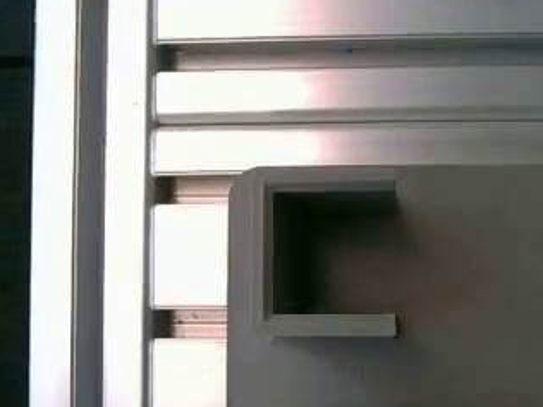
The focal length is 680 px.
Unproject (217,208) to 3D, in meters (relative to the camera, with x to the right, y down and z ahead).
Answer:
(-0.016, 0.002, 0.206)

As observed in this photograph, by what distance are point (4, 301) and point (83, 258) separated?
0.98 meters

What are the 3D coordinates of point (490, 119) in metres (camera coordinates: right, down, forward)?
(0.064, -0.025, 0.198)

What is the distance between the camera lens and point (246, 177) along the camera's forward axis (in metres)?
0.20

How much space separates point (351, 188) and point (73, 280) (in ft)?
0.32

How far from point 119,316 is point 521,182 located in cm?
12.4

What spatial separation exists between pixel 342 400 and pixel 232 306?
4.1cm

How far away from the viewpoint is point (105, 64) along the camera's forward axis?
222 mm

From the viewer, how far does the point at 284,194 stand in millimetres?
163

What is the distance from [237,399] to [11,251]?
3.327ft

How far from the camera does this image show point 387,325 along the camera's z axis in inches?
5.87

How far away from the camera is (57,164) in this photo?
21.6 centimetres

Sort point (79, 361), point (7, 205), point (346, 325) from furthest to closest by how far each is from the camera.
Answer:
point (7, 205), point (79, 361), point (346, 325)

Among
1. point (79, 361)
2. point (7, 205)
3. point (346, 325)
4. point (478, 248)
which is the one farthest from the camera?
point (7, 205)

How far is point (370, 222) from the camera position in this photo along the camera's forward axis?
0.19m

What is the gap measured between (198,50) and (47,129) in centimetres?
5.2

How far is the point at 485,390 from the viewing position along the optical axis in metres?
0.18

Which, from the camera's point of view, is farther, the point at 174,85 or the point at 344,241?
the point at 174,85

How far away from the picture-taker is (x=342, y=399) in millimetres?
186

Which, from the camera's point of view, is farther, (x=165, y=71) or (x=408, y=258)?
(x=165, y=71)

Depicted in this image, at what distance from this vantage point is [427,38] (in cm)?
20.5

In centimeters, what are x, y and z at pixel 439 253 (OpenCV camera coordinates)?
(4.7, 1.4, 18.8)
